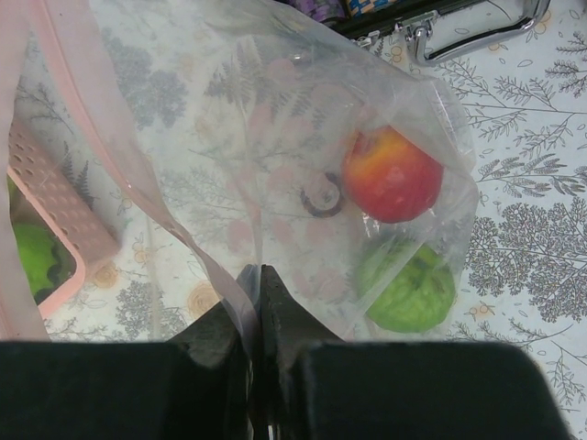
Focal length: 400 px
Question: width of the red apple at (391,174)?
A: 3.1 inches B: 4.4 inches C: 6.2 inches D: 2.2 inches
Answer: A: 3.1 inches

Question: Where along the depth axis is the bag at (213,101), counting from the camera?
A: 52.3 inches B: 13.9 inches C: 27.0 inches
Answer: B: 13.9 inches

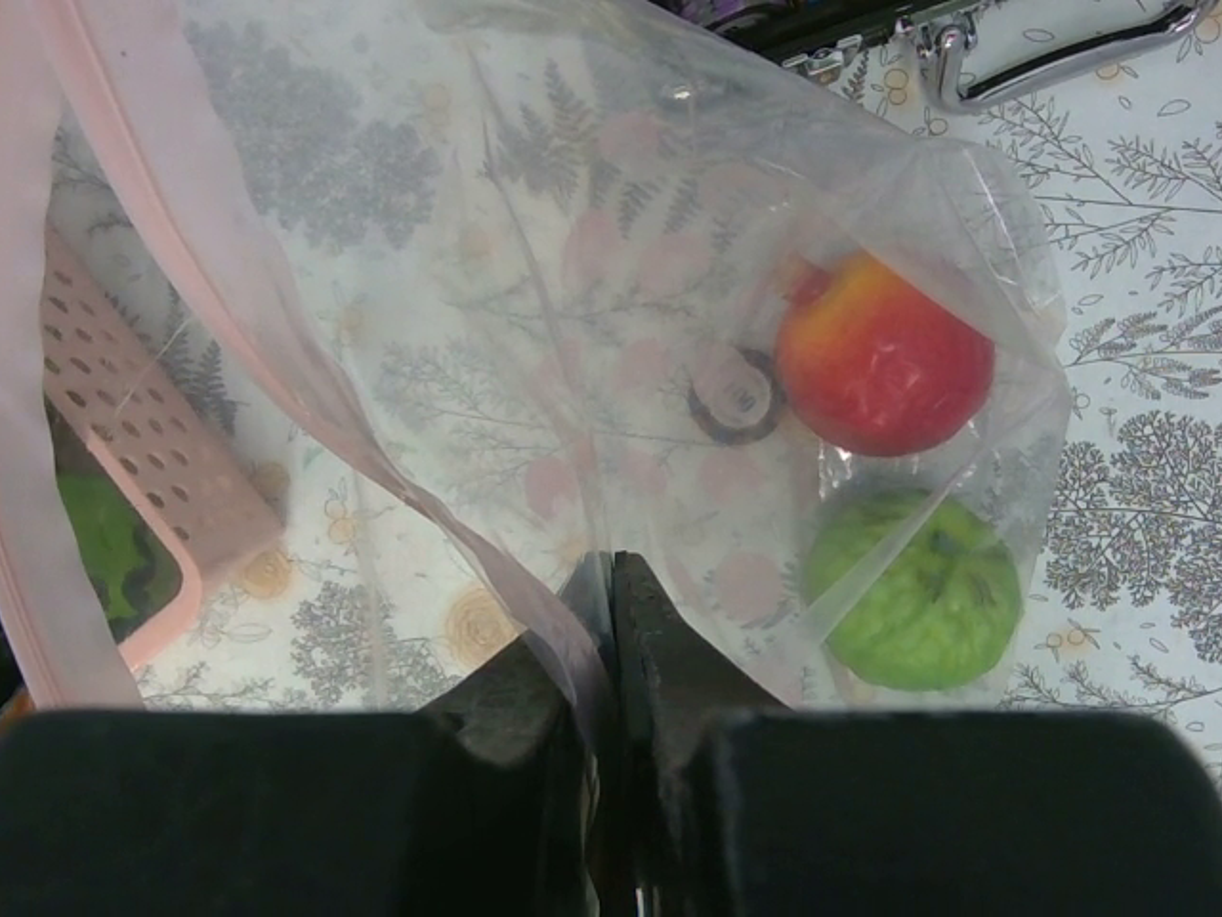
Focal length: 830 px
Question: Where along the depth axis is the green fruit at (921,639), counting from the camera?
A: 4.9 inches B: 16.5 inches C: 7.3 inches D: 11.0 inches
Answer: D: 11.0 inches

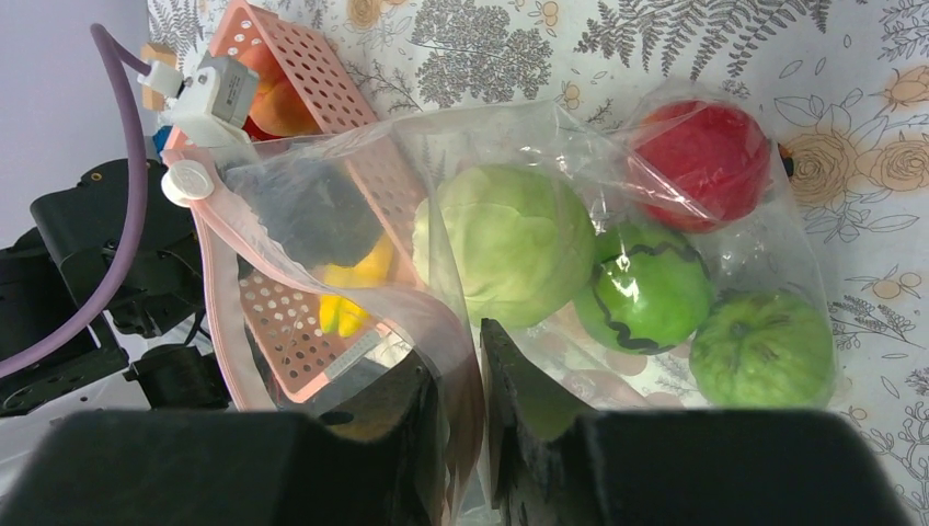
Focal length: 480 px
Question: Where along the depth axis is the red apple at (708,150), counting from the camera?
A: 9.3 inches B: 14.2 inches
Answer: A: 9.3 inches

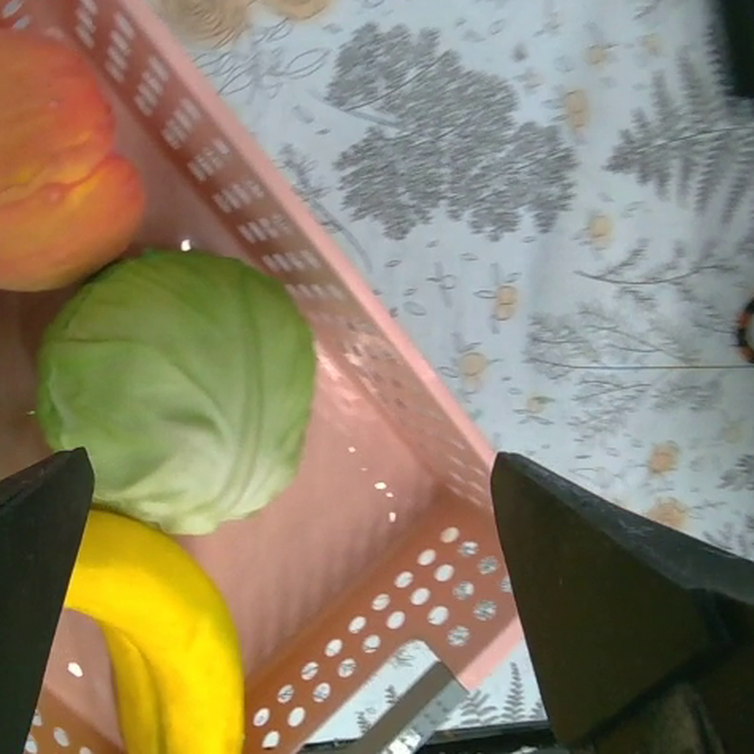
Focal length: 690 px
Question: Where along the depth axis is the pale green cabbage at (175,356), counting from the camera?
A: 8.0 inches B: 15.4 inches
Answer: A: 8.0 inches

